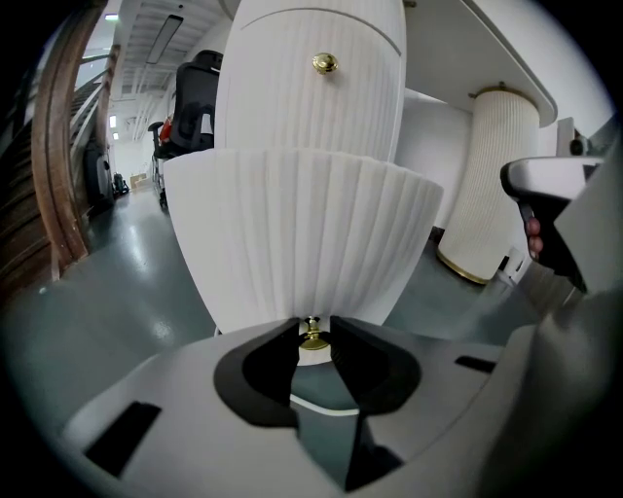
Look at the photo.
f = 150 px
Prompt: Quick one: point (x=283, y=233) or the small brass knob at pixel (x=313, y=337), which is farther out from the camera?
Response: small brass knob at pixel (x=313, y=337)

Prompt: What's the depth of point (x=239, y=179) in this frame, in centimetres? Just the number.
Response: 6.3

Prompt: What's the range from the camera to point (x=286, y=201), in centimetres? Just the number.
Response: 6.9

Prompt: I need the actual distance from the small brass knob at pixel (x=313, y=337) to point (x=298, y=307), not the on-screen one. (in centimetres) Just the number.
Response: 2.6

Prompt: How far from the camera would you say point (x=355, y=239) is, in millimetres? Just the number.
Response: 87

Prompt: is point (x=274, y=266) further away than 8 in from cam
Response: no

